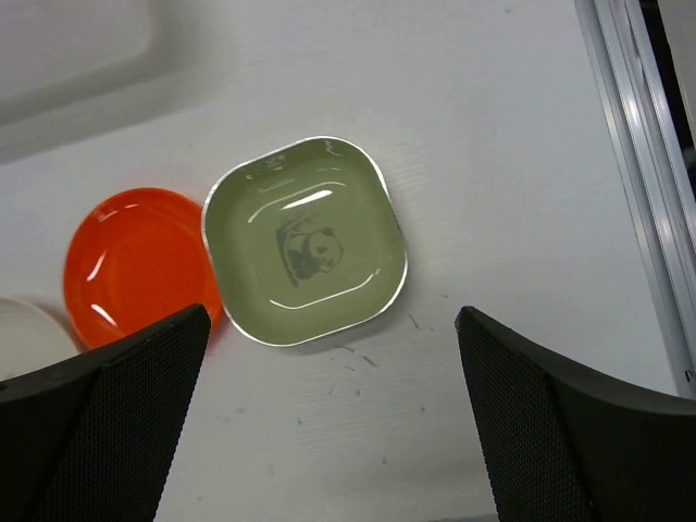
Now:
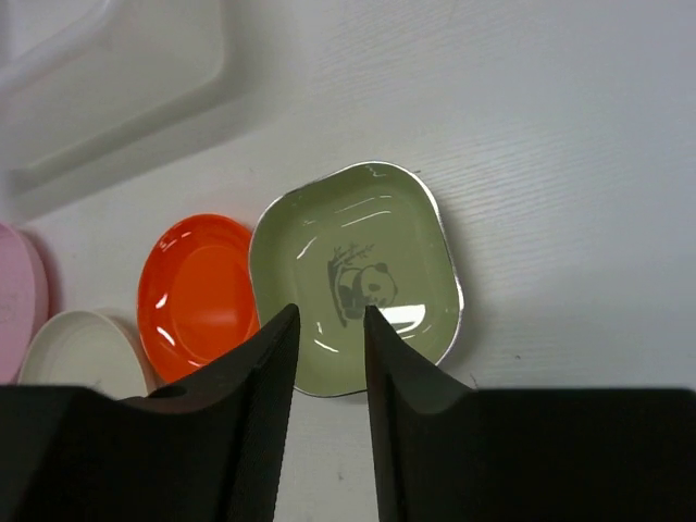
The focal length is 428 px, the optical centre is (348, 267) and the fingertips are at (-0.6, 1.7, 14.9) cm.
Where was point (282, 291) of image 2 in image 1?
[235, 256]
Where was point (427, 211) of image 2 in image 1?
[372, 181]
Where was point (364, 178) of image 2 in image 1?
[314, 152]
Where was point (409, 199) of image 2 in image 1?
[355, 171]
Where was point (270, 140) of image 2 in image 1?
[210, 116]
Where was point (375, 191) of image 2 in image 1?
[324, 164]
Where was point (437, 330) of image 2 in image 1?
[382, 282]
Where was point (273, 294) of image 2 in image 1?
[228, 257]
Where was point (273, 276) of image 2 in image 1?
[227, 241]
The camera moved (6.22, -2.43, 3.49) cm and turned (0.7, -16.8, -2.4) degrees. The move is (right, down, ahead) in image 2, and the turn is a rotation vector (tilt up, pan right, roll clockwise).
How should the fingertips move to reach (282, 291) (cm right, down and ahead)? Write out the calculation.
Same point in image 1: (235, 256)
Lens distortion: small
Corrected for the turn = (235, 256) rotated by (-0.7, 16.8, 2.4) degrees = (363, 260)
Disparity in x = 363 − 282 = 81 px
Pixels from centre = 363 − 348 = 15 px
Depth = (focal length × move right − pixels from centre × move ahead) ÷ disparity = (428 × 6.22 − 15 × 3.49) ÷ 81 = (2662.16 − 52.35) ÷ 81 = 2609.81 ÷ 81 = 32.2 cm
Right of the camera = (x − centre x) × depth ÷ focal length = (282 − 348) × 32.2 ÷ 428 = -5.0 cm
Down from the camera = (y − centre y) × depth ÷ focal length = (291 − 267) × 32.2 ÷ 428 = 1.8 cm
From the fingertips = (right, down, depth) − fingertips = (-5.0, 1.8, 32.2) − (-0.6, 1.7, 14.9) = (-4.4, 0.1, 17.3) cm
Would the fingertips close on that exact spot? no
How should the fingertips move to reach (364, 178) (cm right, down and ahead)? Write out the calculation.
Same point in image 1: (314, 152)
Lens distortion: small
Corrected for the turn = (314, 152) rotated by (-0.7, 16.8, 2.4) degrees = (446, 157)
Disparity in x = 446 − 364 = 82 px
Pixels from centre = 446 − 348 = 98 px
Depth = (focal length × move right − pixels from centre × move ahead) ÷ disparity = (428 × 6.22 − 98 × 3.49) ÷ 82 = (2662.16 − 342.02) ÷ 82 = 2320.14 ÷ 82 = 28.3 cm
Right of the camera = (x − centre x) × depth ÷ focal length = (364 − 348) × 28.3 ÷ 428 = 1.1 cm
Down from the camera = (y − centre y) × depth ÷ focal length = (178 − 267) × 28.3 ÷ 428 = -5.9 cm
From the fingertips = (right, down, depth) − fingertips = (1.1, -5.9, 28.3) − (-0.6, 1.7, 14.9) = (1.7, -7.6, 13.4) cm
Would the fingertips close on that exact spot? no
